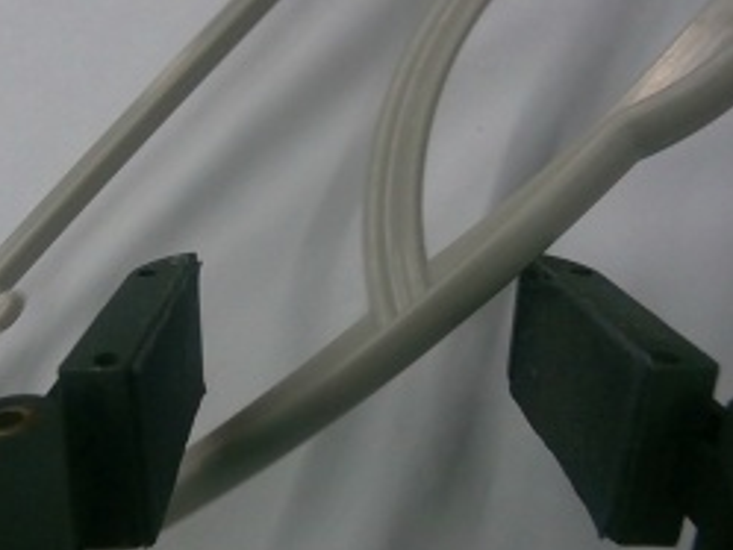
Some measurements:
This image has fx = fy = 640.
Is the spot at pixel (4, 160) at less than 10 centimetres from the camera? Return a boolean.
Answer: False
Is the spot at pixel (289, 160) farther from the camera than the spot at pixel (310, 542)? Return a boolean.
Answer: True
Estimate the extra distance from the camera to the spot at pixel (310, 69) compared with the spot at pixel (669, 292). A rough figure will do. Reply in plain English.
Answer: Seen from the camera, the spot at pixel (310, 69) lies further off than the spot at pixel (669, 292) by about 4 centimetres.
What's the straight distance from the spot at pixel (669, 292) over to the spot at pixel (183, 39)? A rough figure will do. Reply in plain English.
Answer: As the crow flies, the spot at pixel (669, 292) to the spot at pixel (183, 39) is 15 centimetres.
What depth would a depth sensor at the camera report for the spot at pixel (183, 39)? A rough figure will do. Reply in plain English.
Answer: The estimated depth of the spot at pixel (183, 39) from the camera is 19 centimetres.
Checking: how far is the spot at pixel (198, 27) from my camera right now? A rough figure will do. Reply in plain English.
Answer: The camera sees the spot at pixel (198, 27) at a depth of 19 centimetres.
